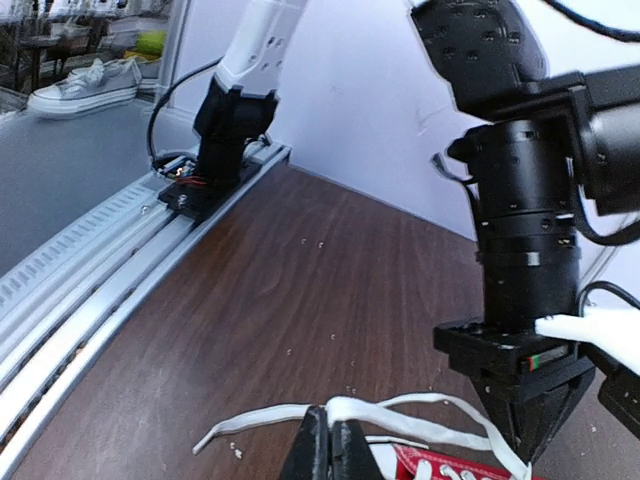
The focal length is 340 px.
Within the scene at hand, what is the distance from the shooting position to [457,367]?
0.514 ft

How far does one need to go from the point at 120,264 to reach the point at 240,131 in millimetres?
204

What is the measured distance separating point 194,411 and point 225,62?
342 mm

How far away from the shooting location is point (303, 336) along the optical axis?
0.297 metres

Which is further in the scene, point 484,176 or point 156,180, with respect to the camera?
point 156,180

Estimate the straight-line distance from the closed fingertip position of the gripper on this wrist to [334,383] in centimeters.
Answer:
18.6

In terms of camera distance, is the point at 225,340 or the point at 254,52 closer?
the point at 225,340

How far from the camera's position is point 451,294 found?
42.6cm

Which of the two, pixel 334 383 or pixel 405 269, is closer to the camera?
pixel 334 383

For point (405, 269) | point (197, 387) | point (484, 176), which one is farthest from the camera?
point (405, 269)

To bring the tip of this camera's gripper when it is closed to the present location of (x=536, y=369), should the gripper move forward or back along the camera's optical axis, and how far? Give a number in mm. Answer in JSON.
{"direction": "forward", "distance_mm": 32}

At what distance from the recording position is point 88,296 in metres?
0.244

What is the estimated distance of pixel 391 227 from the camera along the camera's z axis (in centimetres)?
52.2

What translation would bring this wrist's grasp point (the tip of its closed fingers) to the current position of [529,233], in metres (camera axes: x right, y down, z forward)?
(0.096, -0.057, 0.051)

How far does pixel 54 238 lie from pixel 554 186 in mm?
409

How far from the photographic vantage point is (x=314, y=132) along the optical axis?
61.6 cm

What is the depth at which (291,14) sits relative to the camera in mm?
300

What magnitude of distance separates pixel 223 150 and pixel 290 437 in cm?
33.3

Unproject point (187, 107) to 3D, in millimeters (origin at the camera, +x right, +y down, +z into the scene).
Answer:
(-284, -269, 628)

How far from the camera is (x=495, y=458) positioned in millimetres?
233

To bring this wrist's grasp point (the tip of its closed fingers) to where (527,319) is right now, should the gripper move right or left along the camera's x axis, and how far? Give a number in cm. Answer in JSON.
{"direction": "right", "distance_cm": 9.7}

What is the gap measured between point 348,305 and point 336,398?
113mm

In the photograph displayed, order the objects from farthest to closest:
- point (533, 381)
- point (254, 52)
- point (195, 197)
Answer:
point (195, 197)
point (254, 52)
point (533, 381)

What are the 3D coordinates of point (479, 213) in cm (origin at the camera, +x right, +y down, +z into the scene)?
(8.5, -1.3, 17.4)

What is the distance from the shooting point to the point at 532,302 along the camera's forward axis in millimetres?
142

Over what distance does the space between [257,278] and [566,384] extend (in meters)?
0.284

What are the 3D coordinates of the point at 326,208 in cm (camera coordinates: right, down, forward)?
(0.2, -4.4, 50.3)
